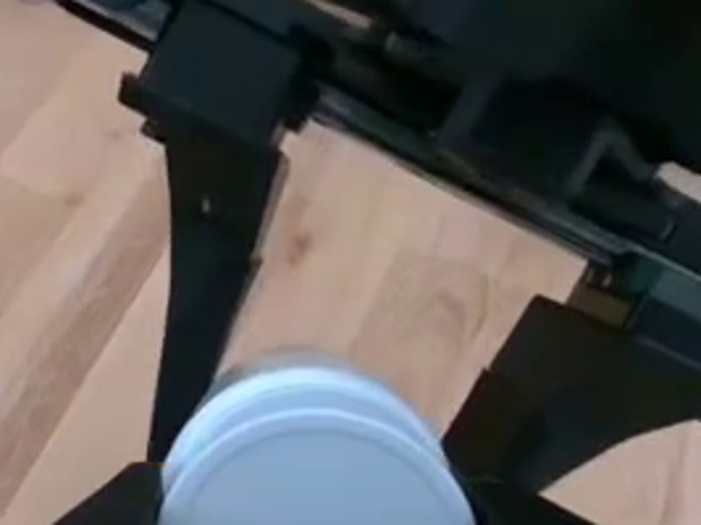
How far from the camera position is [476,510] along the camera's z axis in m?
0.09

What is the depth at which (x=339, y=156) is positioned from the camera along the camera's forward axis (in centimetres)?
42.4

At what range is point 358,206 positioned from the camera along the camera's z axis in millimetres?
409

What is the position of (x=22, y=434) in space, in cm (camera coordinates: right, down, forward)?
(-13.1, 6.8, 32.1)

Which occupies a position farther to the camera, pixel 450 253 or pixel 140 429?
pixel 450 253

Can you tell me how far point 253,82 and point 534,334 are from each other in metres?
0.07

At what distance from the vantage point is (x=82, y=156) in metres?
0.40

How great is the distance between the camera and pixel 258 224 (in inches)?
5.80

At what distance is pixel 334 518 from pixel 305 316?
28.4 centimetres

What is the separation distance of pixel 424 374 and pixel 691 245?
0.21 metres

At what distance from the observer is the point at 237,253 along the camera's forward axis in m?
0.15

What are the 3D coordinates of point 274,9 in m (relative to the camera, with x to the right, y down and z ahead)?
(-0.013, -0.042, 0.146)

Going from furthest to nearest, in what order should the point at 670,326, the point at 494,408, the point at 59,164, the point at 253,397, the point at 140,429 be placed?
the point at 59,164
the point at 140,429
the point at 494,408
the point at 670,326
the point at 253,397

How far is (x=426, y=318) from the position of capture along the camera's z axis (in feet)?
1.26

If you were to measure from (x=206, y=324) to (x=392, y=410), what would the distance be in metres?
0.06

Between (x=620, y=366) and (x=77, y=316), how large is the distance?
260mm

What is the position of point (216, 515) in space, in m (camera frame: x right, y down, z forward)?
(-0.014, 0.027, 0.088)

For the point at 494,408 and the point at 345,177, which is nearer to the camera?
the point at 494,408

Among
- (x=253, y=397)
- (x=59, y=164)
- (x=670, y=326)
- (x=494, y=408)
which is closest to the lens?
(x=253, y=397)

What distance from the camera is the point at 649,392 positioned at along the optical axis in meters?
0.15

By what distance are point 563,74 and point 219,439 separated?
0.07 metres

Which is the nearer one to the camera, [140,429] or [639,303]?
[639,303]

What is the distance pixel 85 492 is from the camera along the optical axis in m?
0.31
